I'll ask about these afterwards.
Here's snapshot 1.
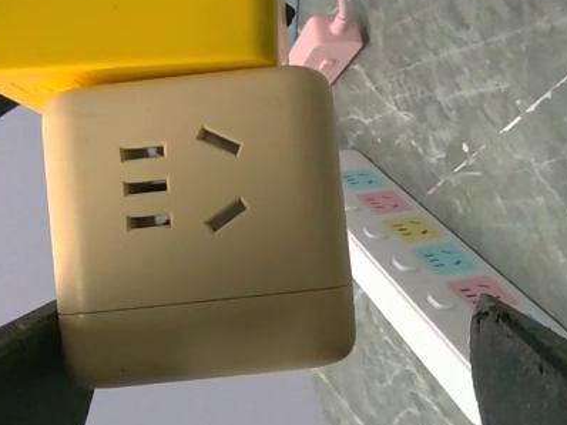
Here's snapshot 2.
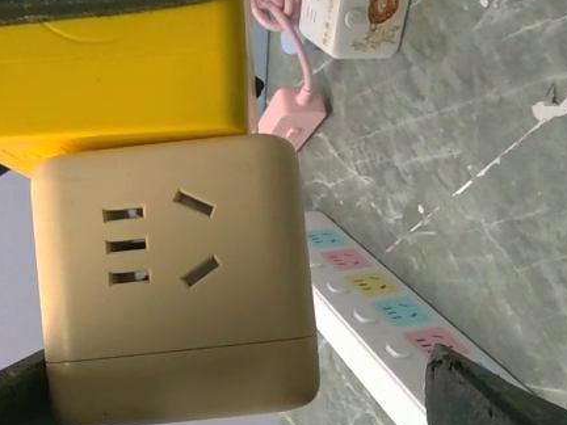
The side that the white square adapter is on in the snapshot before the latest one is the left.
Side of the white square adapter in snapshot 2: left.
